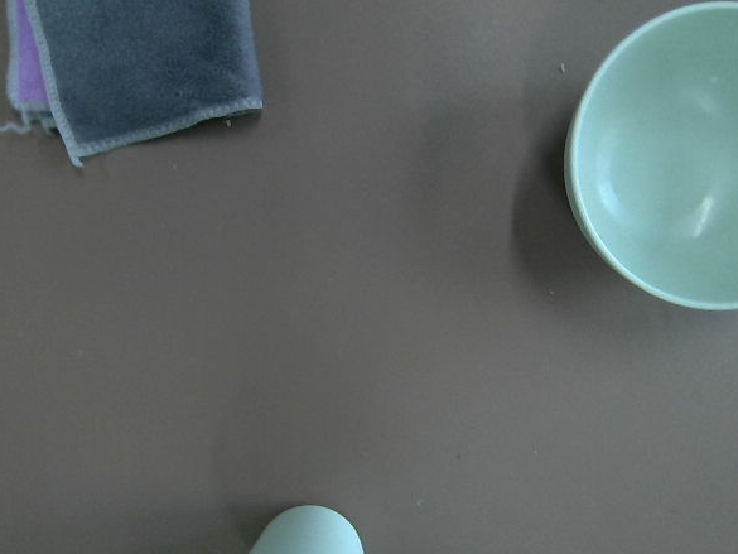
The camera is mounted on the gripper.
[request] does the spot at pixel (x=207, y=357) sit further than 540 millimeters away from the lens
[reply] No
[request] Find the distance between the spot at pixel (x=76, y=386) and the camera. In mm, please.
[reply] 318 millimeters
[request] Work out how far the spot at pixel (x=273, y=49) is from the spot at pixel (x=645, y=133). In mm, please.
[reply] 199 millimeters
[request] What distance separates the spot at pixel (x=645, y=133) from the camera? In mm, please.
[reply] 299 millimeters
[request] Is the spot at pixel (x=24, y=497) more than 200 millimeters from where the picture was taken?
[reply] Yes
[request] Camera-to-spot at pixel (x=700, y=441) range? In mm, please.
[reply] 320 millimeters
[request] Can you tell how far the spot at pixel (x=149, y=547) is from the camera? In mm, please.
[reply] 323 millimeters
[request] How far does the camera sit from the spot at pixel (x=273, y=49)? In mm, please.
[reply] 307 millimeters
